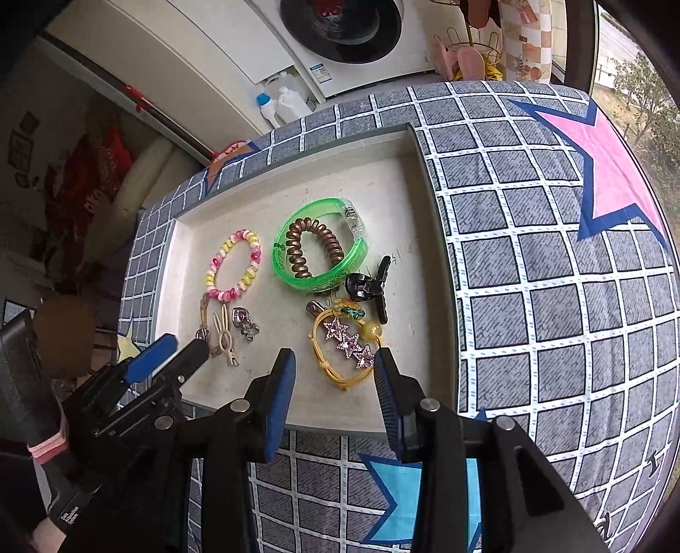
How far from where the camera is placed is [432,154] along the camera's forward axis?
189 millimetres

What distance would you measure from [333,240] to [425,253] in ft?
0.22

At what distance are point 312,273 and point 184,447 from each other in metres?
0.16

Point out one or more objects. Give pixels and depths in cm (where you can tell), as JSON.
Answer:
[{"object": "star clip", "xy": [351, 342], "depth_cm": 16.9}, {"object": "yellow cord bracelet", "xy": [335, 370]}]

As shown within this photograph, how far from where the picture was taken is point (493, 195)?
0.523 ft

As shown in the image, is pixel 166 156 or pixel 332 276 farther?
pixel 166 156

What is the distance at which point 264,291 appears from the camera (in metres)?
0.22

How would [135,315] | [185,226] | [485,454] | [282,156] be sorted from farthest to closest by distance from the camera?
1. [135,315]
2. [185,226]
3. [282,156]
4. [485,454]

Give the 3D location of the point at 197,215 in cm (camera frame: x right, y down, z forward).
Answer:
(-16.3, -9.1, 27.7)

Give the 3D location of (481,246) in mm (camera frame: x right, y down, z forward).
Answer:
(102, -30, 157)

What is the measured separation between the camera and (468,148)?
175 mm

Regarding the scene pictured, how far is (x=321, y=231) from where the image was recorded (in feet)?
0.64

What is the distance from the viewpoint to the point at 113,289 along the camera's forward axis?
4.463ft

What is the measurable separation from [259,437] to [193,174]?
1.47 meters

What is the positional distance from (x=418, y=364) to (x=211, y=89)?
1.12m

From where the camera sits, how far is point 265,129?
1.04 metres

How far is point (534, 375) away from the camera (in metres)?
0.12

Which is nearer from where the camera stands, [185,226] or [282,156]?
[282,156]
